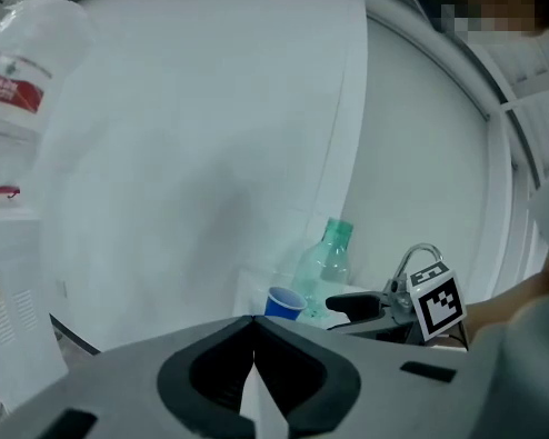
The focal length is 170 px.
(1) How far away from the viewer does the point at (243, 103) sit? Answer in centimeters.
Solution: Approx. 47.6 centimeters.
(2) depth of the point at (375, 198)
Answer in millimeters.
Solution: Approx. 696 millimeters.
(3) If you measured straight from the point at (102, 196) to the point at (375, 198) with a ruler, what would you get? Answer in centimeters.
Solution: Approx. 108.6 centimeters.
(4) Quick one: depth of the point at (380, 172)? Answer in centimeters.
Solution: Approx. 69.9 centimeters.
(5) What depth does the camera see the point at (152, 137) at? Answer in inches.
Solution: Approx. 17.5 inches.
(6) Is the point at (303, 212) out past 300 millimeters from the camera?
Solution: Yep.
